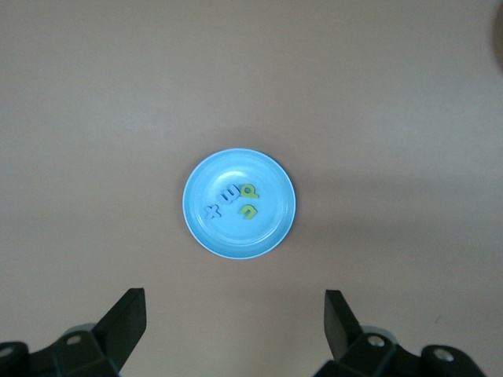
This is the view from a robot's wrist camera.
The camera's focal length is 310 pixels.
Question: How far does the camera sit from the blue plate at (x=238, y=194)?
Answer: ~55.3 centimeters

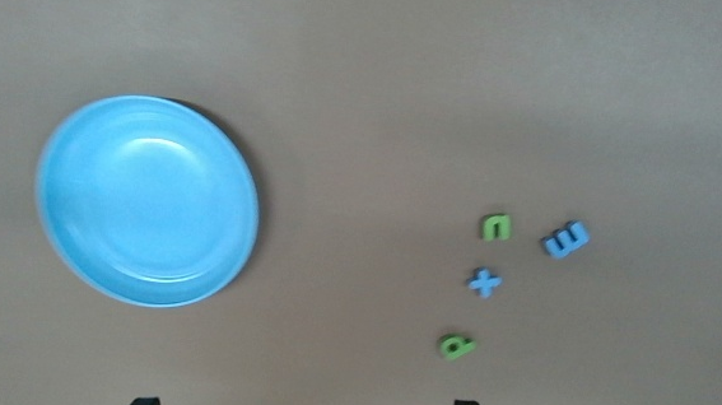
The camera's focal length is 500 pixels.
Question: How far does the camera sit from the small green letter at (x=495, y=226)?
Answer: ~47.3 centimeters

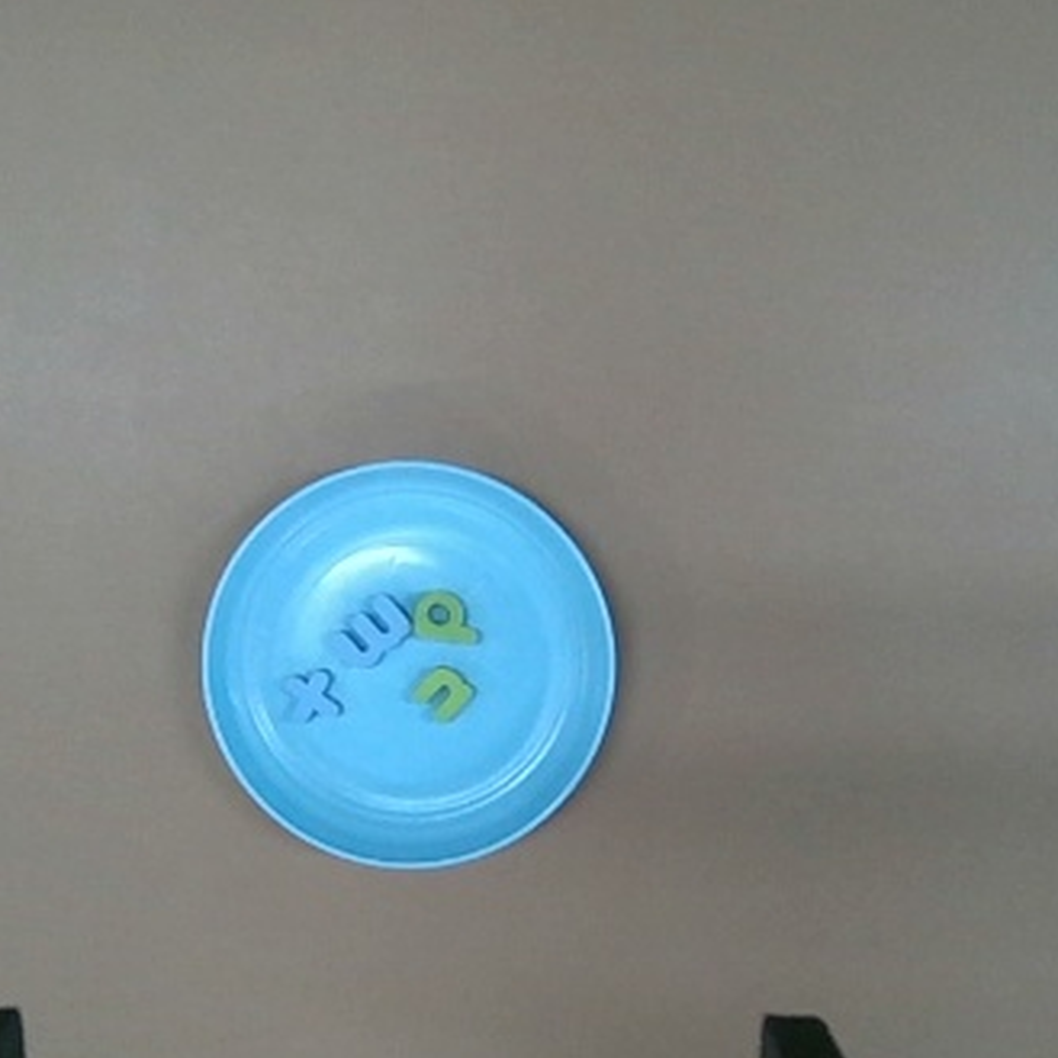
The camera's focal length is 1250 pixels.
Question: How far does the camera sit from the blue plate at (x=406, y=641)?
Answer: ~62.1 centimeters

